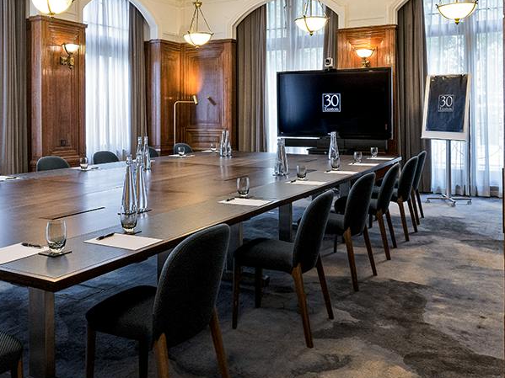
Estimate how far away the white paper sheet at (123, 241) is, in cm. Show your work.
Endpoints: (86, 242), (160, 239)
Actual size ≈ 30.3 cm
Size in pixels = √((160 - 86)² + (242 - 239)²) = 74 px
Focal length ≈ 550 px
Distance = focal length × actual size / size in pixels = 550 × 30.3 / 74 = 225.2 cm
